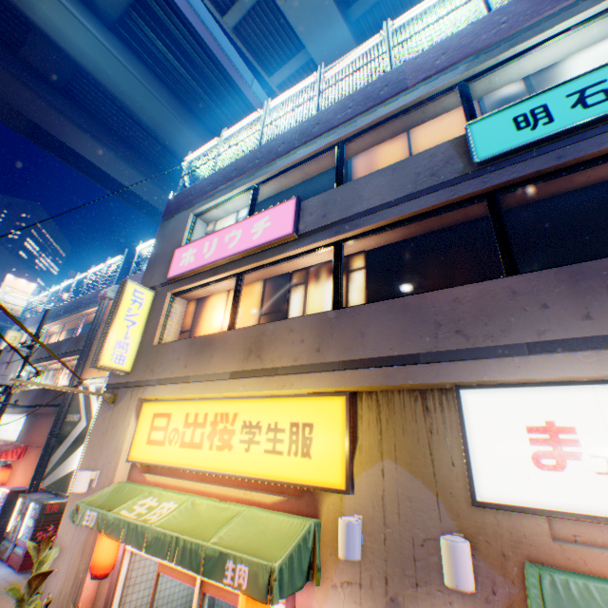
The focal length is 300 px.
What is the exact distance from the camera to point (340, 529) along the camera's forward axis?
12.8ft

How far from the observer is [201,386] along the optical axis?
21.6 feet

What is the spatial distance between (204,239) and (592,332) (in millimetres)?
8359

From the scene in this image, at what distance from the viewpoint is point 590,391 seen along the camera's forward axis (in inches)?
131

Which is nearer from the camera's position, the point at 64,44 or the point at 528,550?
the point at 528,550

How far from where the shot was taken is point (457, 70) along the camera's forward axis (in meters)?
6.18

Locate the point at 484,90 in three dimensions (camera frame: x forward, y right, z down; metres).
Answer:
(6.29, 3.72, -4.41)

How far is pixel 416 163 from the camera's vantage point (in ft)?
19.0

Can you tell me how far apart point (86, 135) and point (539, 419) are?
29902 millimetres

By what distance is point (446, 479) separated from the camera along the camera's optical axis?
385 centimetres

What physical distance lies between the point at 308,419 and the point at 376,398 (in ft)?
3.90

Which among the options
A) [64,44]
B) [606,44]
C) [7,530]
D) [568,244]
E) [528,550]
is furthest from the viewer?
[64,44]

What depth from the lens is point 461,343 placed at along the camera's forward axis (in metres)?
4.12

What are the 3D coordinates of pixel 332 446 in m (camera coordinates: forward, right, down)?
(4.64, 0.43, 2.18)

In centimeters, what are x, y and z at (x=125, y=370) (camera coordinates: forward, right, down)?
(820, -481, 181)

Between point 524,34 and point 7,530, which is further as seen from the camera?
point 7,530

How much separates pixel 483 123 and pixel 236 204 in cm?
692

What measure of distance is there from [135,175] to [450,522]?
30.2 meters

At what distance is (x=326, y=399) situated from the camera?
500cm

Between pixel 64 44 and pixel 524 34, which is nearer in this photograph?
pixel 524 34

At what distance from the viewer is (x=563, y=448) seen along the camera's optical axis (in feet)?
10.7

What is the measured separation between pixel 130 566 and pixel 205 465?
320cm

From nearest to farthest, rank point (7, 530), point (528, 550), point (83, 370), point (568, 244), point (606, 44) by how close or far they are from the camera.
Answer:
point (528, 550) < point (568, 244) < point (606, 44) < point (7, 530) < point (83, 370)
